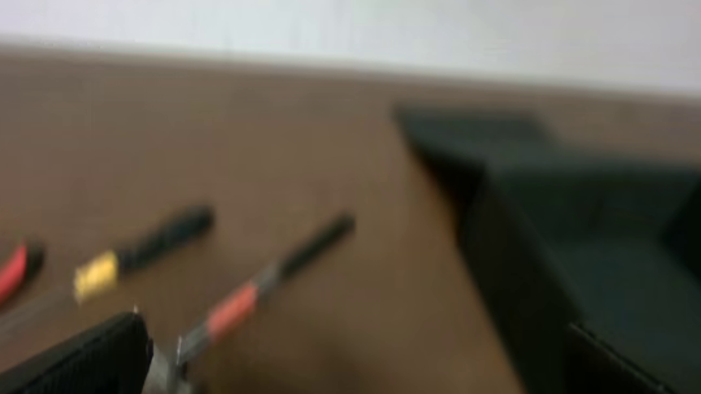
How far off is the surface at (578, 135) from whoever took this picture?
20.3 inches.
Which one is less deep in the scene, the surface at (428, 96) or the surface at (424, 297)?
The surface at (424, 297).
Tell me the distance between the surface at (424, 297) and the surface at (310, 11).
15.9 inches.
